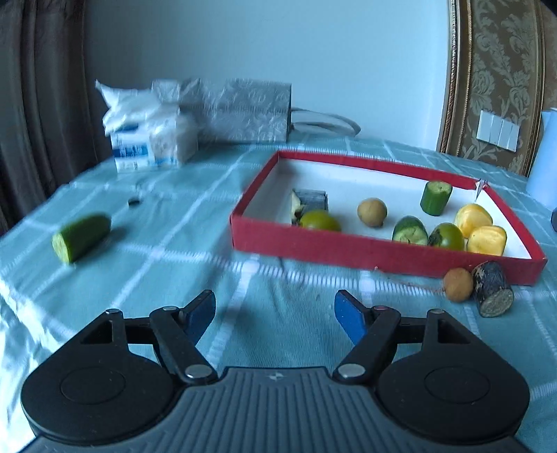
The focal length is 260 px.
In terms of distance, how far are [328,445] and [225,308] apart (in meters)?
0.136

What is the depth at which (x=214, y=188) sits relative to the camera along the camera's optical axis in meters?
0.314

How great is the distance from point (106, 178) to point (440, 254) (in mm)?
450

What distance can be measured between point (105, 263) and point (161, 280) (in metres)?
0.066

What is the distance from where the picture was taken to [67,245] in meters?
0.179

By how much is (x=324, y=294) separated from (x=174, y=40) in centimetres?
86.5

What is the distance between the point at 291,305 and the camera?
16.8 cm

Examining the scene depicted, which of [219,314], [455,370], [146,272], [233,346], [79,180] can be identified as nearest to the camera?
[455,370]

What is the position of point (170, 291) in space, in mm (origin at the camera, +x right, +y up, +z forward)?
(-77, -43, 175)

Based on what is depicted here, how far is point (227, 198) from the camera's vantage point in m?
0.292

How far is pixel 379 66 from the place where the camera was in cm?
57.8

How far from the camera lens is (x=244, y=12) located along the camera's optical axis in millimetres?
552

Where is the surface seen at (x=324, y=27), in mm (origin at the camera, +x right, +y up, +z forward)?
(134, 566, 547)

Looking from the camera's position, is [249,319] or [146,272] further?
[146,272]

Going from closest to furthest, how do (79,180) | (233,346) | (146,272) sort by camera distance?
1. (233,346)
2. (146,272)
3. (79,180)

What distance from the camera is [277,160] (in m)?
0.342

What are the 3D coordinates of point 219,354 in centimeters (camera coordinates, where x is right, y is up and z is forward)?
(-3.2, -7.1, 13.6)

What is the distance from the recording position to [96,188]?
0.324 metres

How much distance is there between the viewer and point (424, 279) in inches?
7.31

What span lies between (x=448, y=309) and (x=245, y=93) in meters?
0.459

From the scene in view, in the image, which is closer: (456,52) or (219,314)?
(219,314)

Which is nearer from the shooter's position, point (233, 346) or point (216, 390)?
point (216, 390)

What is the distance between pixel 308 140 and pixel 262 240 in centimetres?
36.6
